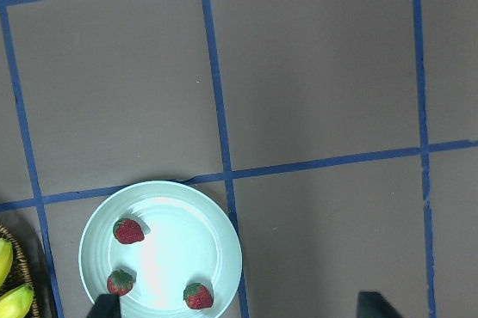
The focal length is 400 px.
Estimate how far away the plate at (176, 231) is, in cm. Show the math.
Physical span ≈ 19.7 cm
Edge pixels: (101, 204), (221, 314)
Apparent span = √((221 − 101)² + (314 − 204)²) = 163 px
Distance = focal length × physical span / apparent span = 400 × 19.7 / 163 = 48.3 cm
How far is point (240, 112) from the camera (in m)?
0.477
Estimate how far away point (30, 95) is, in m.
0.477
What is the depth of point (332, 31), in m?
0.462
